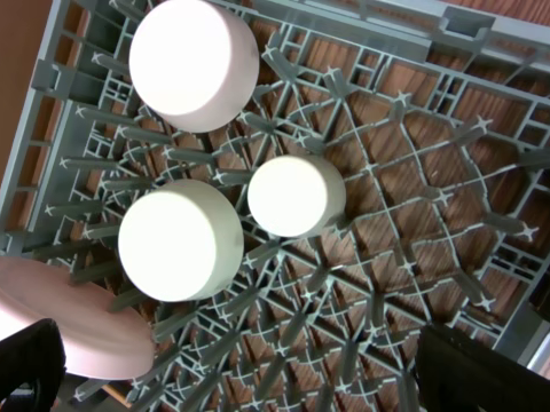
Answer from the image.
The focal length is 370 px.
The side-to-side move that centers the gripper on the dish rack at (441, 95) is 0.175 metres right.
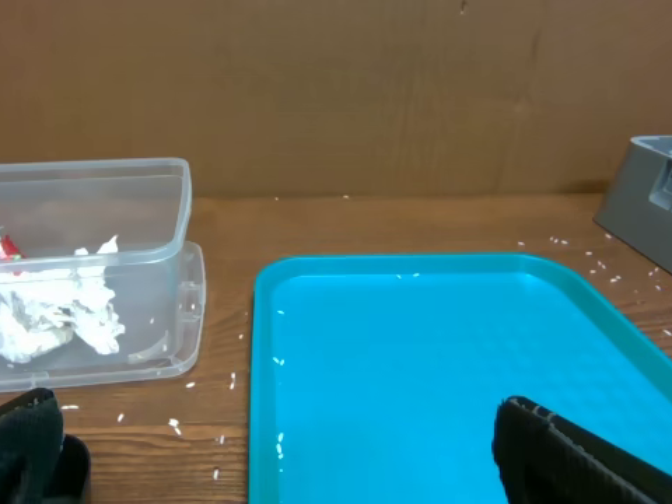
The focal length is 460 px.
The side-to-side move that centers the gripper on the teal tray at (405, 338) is 0.101 metres right.
